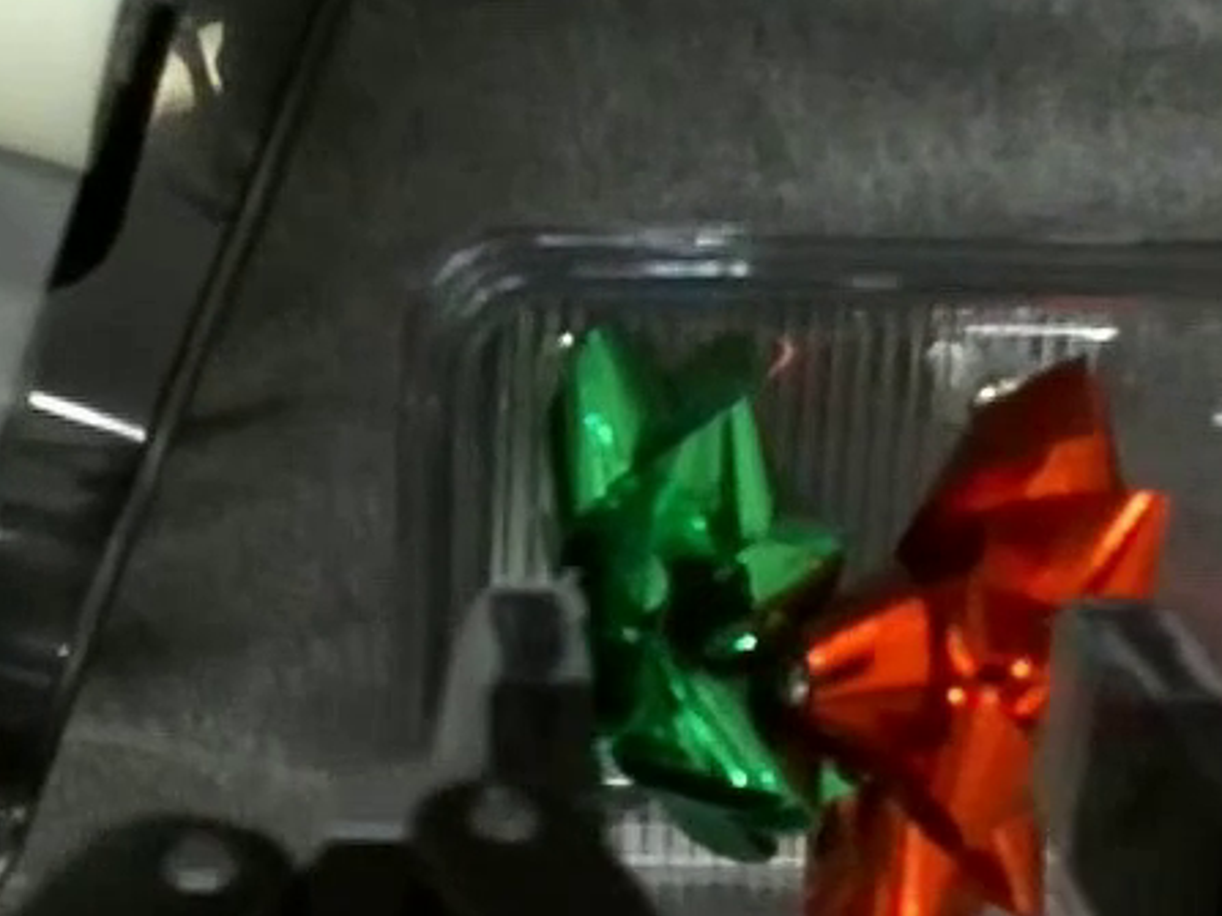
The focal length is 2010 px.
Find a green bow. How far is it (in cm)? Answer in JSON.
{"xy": [706, 564], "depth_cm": 19.0}
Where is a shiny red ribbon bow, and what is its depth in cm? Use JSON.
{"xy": [1034, 531], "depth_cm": 20.0}
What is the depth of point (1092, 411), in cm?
20.4
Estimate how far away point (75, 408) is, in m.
0.214
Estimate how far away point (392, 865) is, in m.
0.128
